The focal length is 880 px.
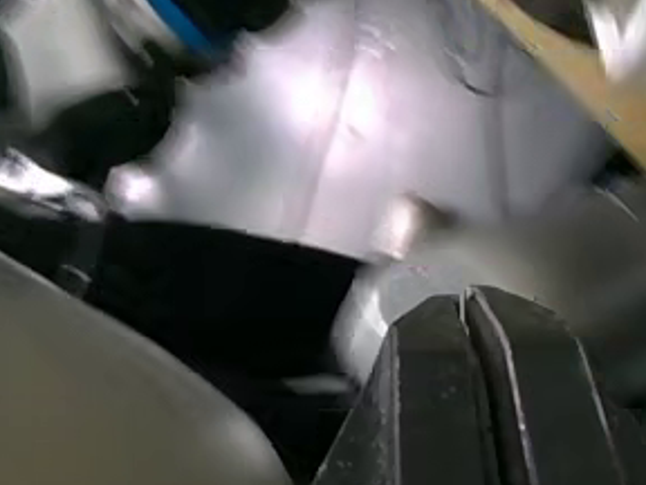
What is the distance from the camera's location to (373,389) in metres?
0.078

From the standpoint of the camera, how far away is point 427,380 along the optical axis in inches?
2.91

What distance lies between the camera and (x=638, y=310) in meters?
0.469

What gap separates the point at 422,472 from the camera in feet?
0.212

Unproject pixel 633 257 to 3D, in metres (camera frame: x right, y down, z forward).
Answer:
(0.176, 0.009, 0.484)

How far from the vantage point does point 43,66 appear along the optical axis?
0.344 meters

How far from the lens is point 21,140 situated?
1.157 ft

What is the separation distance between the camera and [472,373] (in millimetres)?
76

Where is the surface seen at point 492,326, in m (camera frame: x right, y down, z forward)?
(0.016, 0.008, 0.081)

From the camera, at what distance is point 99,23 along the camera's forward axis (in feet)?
1.123

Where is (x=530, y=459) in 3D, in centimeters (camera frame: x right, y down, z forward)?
(1.6, 1.6, 6.5)

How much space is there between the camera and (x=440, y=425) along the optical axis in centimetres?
6.9
